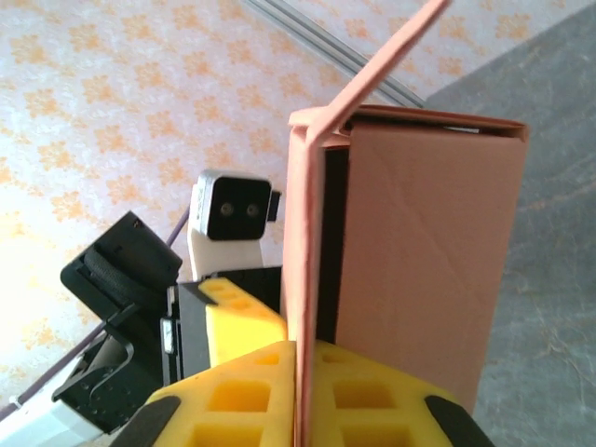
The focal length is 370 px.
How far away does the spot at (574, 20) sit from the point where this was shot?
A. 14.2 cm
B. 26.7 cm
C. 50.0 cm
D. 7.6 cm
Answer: C
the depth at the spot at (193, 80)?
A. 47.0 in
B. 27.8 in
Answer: B
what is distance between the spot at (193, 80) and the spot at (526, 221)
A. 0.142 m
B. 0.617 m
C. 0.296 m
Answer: B
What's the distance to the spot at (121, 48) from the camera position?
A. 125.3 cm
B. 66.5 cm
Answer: B
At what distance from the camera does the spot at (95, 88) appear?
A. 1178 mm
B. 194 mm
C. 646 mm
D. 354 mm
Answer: C
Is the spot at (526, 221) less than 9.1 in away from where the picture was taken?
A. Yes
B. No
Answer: B
